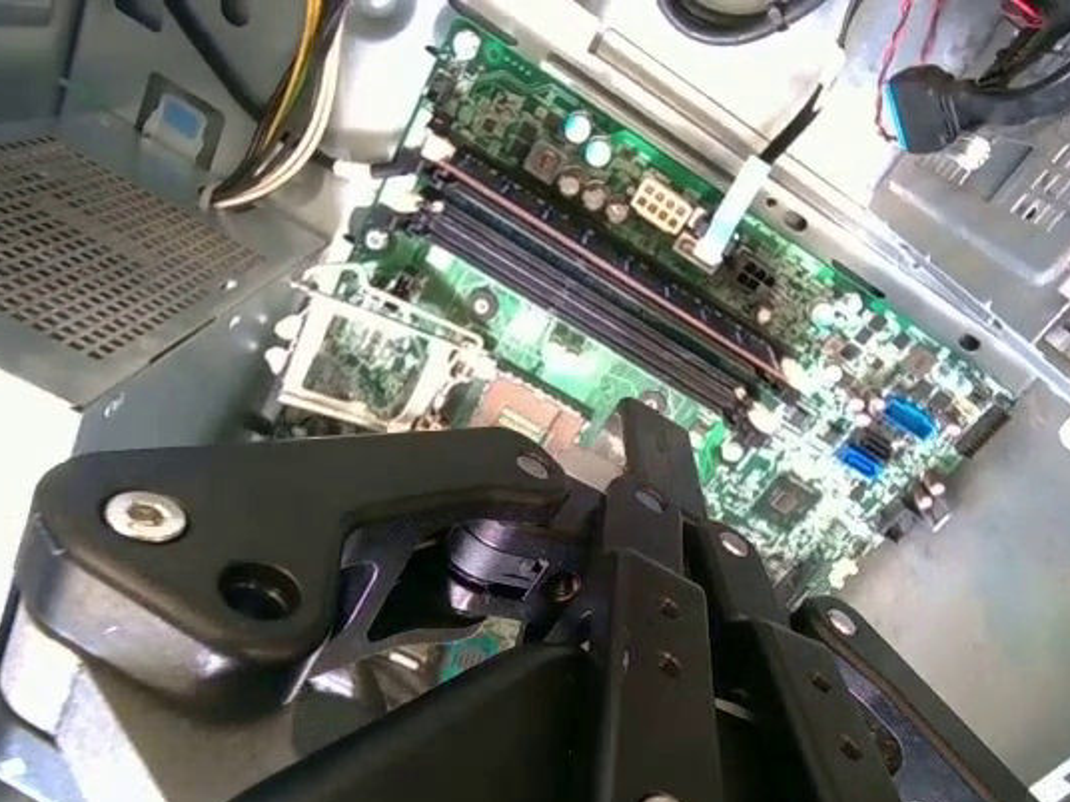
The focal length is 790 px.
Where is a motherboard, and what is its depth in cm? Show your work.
Position in the image: (524, 288)
Endpoints: (374, 210), (943, 521)
Size in pixels = sqrt((943 - 374)^2 + (521 - 210)^2) = 648 px
True size: about 24.4 cm
Distance = focal length * true size / size in pixels = 790 * 24.4 / 648 = 29.7 cm
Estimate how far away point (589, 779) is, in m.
0.066
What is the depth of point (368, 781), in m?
0.062
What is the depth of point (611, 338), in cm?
29.2
